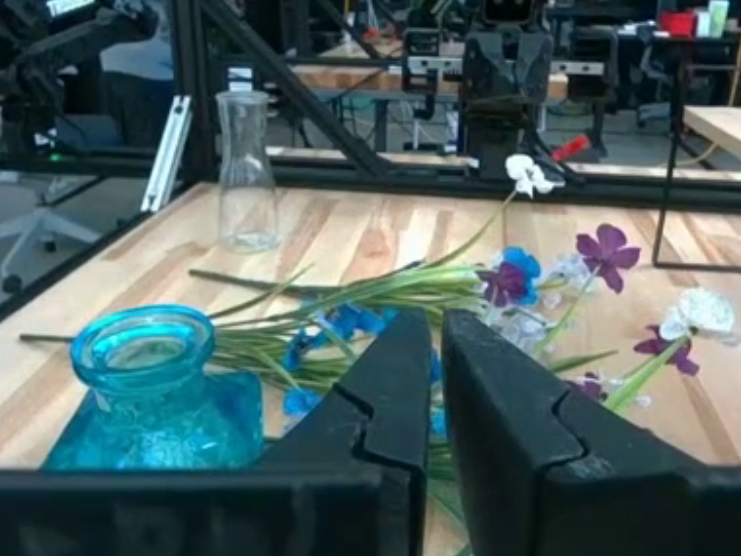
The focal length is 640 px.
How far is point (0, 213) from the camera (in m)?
2.816
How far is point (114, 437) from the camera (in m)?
0.199
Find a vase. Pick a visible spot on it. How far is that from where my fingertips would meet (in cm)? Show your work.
Where the fingertips would meet: at (448, 340), depth ≈ 10.9 cm
Vase: at (246, 180), depth ≈ 57.9 cm
Ahead = object depth − fingertip depth = 57.9 − 10.9 = 47.0 cm
Right of the fingertips ≈ -13.8 cm
Down from the fingertips ≈ -6.6 cm
Distance = √(ahead² + right² + down²) = √(47.0² + (-13.8)² + (-6.6)²) = 49.4 cm
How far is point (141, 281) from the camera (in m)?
0.531
